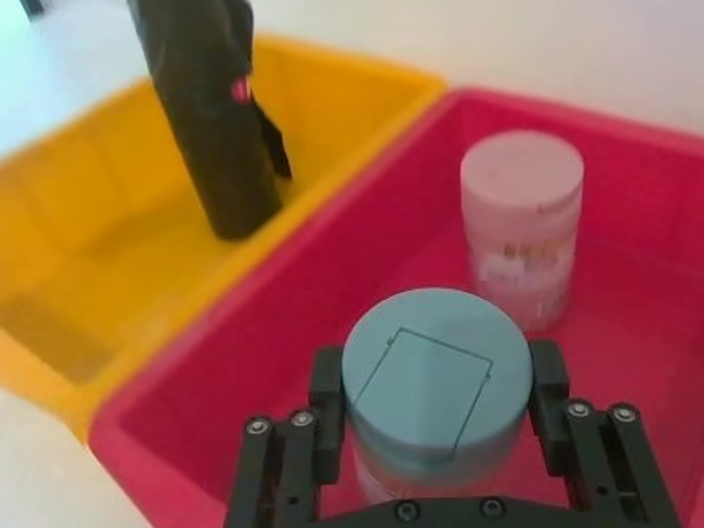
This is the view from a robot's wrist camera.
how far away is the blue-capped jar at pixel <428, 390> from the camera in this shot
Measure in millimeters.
153
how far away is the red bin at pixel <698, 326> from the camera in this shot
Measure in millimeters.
288
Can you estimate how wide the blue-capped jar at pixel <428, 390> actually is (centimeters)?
4.7
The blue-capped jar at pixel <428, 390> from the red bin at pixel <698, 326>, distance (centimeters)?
18.6
